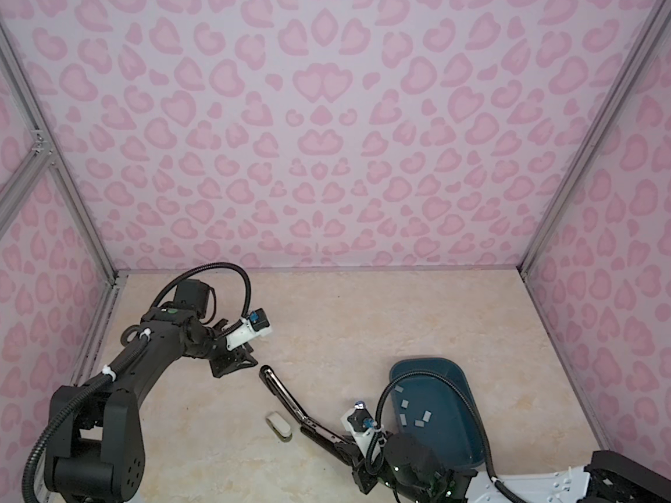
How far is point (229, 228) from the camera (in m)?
1.163
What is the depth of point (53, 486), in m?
0.485
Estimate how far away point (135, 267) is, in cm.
126.7
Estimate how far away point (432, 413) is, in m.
0.945
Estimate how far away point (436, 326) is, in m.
1.105
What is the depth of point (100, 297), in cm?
124.2
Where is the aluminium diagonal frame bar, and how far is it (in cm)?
(9, 197), 81.5 cm
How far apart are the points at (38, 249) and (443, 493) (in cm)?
93.7
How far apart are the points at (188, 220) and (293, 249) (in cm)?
29.4
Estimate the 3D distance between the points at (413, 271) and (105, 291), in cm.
88.9
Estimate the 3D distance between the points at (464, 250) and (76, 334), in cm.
106.7
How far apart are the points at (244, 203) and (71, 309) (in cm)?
51.1
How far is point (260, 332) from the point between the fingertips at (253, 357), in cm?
11.1
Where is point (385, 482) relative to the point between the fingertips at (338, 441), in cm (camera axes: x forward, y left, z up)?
-11.5, -6.6, -3.4
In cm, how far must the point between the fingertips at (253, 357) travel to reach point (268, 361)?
14.5
